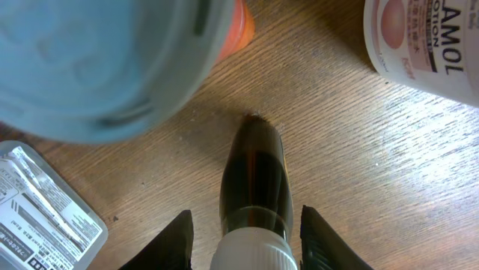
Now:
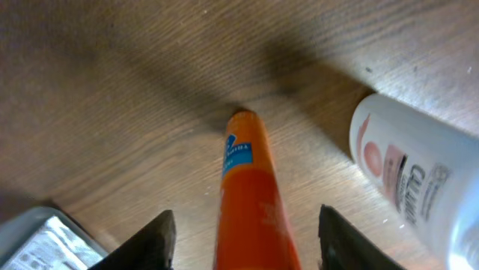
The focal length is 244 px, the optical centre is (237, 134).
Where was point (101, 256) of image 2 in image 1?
[75, 203]
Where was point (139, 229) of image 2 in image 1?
[115, 171]
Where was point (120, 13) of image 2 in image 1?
out of view
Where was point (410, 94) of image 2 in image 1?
out of view
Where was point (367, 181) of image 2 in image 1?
[390, 103]
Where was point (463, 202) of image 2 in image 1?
out of view
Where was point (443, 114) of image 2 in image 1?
out of view
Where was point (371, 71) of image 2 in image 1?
out of view
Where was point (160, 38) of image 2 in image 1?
out of view
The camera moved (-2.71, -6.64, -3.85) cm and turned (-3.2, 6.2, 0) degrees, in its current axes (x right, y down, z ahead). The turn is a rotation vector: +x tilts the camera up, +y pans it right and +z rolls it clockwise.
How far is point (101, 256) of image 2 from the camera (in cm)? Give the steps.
In image 1: (75, 203)
Lens distortion: small
With the camera's turn undone = (75, 203) rotated by (3.2, -6.2, 0) degrees = (37, 194)
Disparity in x = 37 − 101 = -64 px
Pixels from centre = 37 − 237 = -200 px
Depth = (focal length × move right − pixels from centre × move ahead) / disparity = (244 × (-2.71) − (-200) × (-3.85)) / (-64) = (-661.24 − 770) / (-64) = -1431.24 / (-64) = 22.4 cm
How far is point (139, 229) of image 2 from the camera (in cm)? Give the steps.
In image 1: (115, 171)
Lens distortion: small
With the camera's turn undone = (115, 171) rotated by (3.2, -6.2, 0) degrees = (81, 159)
Disparity in y = 159 − 229 = -70 px
Pixels from centre = 159 − 134 = 25 px
Depth = (focal length × move down − pixels from centre × move ahead) / disparity = (244 × (-6.64) − 25 × (-3.85)) / (-70) = (-1620.16 − (-96.25)) / (-70) = -1523.91 / (-70) = 21.8 cm
